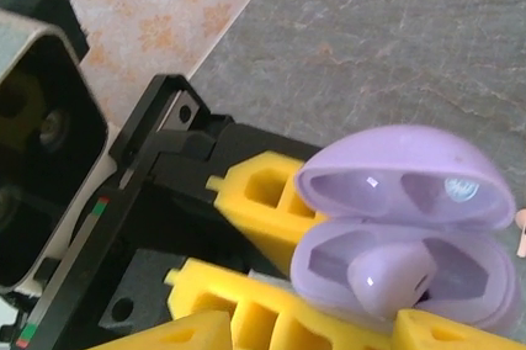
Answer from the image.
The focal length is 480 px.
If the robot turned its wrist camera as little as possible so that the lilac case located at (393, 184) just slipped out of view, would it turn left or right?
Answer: left
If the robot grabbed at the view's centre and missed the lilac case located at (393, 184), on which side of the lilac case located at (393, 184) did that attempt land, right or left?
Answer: left
